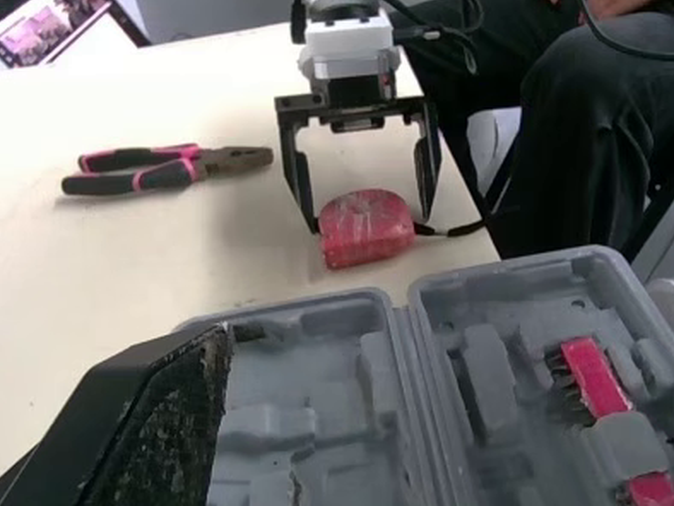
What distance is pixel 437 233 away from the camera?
405 millimetres

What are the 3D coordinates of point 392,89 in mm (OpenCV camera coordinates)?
(34, -96, 407)

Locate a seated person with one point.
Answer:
[621,36]

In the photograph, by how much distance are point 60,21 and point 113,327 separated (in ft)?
2.22

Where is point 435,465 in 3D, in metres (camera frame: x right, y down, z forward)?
(0.040, 0.085, 0.266)

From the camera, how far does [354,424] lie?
0.975 ft

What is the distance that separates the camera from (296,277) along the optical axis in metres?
0.40

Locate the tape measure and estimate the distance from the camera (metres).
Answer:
(368, 226), 0.400 metres

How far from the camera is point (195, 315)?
1.272ft

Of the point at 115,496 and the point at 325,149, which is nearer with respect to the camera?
the point at 115,496

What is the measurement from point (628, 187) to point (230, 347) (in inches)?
30.11

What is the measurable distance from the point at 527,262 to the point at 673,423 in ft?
0.37

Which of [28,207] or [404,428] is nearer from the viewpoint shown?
[404,428]

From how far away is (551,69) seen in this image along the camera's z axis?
76.0cm

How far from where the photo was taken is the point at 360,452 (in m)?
0.29

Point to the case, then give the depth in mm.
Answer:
(449, 479), 260 mm

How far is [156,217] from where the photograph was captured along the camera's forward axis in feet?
1.55

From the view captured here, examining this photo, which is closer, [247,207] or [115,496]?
[115,496]

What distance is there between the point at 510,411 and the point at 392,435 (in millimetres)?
51

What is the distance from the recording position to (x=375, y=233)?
39.5 centimetres
